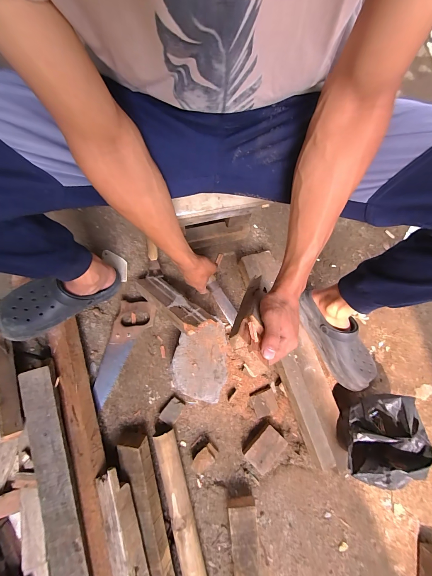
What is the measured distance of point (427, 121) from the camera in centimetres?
30.0

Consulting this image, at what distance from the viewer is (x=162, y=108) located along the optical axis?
0.342 meters

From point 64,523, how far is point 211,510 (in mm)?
309

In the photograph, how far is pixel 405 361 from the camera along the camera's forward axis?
2.385 ft

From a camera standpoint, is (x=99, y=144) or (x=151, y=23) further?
(x=99, y=144)

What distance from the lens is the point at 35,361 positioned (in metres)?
0.668

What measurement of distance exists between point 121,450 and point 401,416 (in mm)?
592

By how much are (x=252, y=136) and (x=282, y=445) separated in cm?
65.4

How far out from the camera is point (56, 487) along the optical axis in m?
0.540

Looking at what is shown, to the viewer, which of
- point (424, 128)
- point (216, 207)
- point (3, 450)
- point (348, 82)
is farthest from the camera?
point (3, 450)

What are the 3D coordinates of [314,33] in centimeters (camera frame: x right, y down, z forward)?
(8.6, -22.2, 23.0)

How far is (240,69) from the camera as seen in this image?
10.32 inches

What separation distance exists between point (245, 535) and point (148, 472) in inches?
9.84

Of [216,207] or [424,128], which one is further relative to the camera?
[216,207]

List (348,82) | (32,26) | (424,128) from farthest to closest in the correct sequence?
(424,128)
(348,82)
(32,26)

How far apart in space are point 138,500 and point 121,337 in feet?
1.140

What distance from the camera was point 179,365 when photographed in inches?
24.10

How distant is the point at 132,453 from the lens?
22.51 inches

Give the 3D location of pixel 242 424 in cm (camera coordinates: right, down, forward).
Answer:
(6.7, 34.6, 67.0)

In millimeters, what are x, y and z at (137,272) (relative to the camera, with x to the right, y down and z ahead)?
(-219, -42, 739)

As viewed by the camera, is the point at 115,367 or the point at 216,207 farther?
the point at 115,367

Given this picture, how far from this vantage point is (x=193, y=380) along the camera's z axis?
2.001 feet

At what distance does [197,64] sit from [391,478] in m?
0.755
